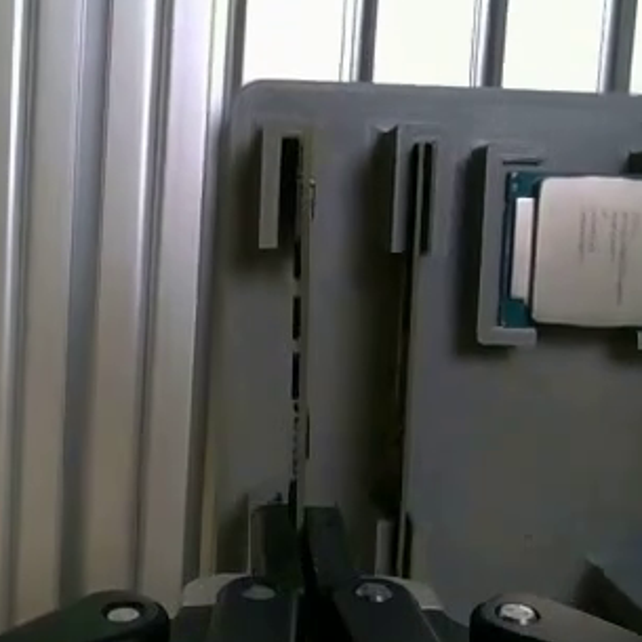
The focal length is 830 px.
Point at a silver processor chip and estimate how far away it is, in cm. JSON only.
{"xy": [600, 247], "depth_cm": 23.5}
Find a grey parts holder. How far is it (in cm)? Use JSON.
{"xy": [478, 466], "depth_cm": 25.3}
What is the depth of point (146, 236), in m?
0.256
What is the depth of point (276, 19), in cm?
25.1
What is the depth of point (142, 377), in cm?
25.9
